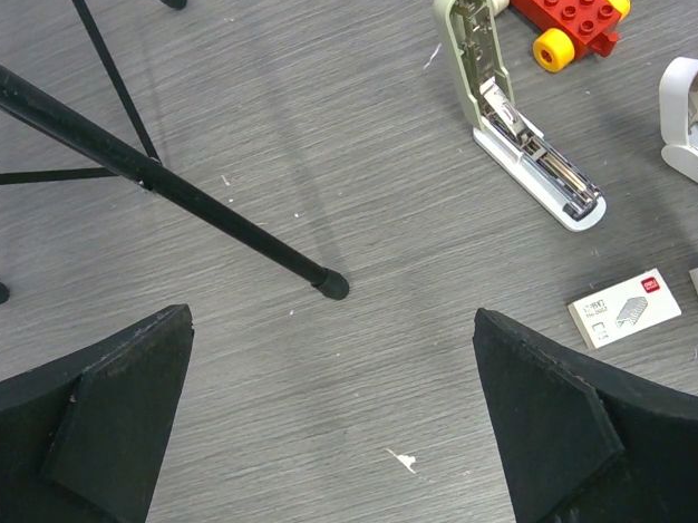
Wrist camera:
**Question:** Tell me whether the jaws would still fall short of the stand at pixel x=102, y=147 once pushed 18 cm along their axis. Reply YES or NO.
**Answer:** NO.

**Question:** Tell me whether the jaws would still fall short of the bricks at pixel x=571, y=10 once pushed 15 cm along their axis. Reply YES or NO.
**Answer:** YES.

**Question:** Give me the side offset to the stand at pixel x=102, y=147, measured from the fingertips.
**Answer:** Left 4.0 in.

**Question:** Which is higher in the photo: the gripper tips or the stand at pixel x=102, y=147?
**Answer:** The stand at pixel x=102, y=147.

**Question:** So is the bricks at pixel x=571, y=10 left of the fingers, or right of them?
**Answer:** Right.

